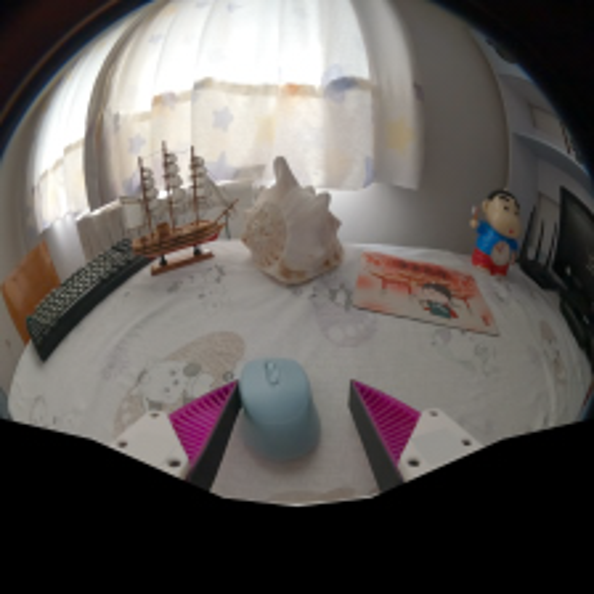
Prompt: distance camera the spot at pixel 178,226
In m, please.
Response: I'd say 0.365 metres.

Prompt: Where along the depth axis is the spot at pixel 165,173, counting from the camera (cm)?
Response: Estimated at 29.7 centimetres.

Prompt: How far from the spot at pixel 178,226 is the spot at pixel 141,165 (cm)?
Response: It comes to 13.9 centimetres.

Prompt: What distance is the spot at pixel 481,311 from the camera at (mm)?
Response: It's about 306 millimetres away.

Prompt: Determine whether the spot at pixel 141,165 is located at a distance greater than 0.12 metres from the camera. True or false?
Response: true

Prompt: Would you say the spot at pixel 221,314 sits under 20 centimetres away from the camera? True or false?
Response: false

